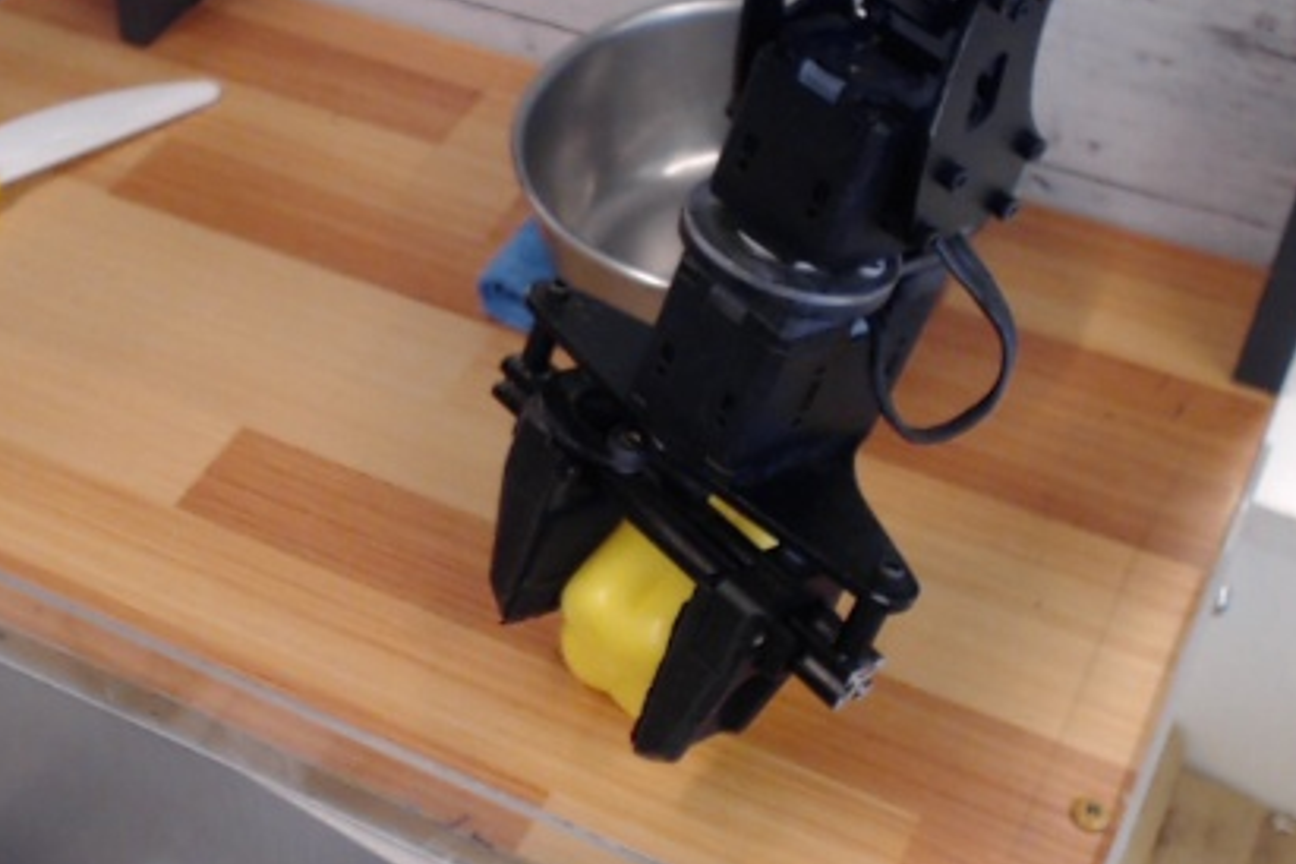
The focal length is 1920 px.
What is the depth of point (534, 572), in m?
0.405
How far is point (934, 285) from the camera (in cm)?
35.7
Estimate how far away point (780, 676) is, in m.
0.381
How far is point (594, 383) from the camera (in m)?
0.389
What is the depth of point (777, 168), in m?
0.327
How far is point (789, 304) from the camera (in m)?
0.328
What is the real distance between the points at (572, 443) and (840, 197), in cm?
8.7
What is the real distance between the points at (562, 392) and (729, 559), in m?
0.050
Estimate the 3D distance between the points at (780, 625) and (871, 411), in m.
0.048
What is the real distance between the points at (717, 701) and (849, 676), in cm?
2.7
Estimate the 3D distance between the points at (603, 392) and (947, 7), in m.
0.121
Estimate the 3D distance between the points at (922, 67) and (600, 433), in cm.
10.1
